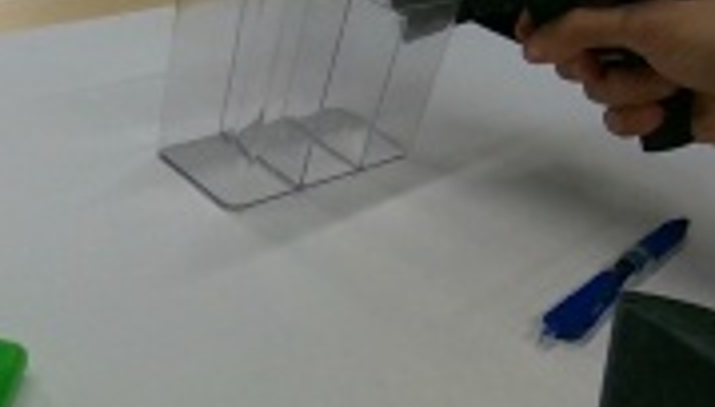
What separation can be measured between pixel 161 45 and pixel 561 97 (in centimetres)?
25.5

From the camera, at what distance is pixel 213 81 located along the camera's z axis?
372 millimetres

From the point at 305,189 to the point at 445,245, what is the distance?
0.227 ft

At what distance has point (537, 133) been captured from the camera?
20.95 inches

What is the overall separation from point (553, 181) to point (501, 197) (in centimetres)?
4.2

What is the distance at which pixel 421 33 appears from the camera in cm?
41.5

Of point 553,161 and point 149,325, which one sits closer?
point 149,325

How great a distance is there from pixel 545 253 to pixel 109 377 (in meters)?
0.219

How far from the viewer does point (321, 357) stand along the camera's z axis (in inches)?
12.38

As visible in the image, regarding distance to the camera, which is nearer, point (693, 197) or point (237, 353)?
point (237, 353)

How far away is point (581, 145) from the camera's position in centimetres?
53.1

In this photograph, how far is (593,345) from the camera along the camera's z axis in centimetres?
36.6

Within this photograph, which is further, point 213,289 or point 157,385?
point 213,289

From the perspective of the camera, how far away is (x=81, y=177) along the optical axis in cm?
37.5

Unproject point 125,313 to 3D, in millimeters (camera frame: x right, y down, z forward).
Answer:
(-85, 40, 307)

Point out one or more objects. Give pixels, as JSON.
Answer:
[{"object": "clear plastic organizer", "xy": [293, 57]}, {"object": "blue pen", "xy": [613, 281]}]

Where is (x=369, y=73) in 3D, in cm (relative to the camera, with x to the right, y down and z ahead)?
(0.3, -5.8, 40.9)

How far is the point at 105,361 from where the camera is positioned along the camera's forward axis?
28.3 centimetres
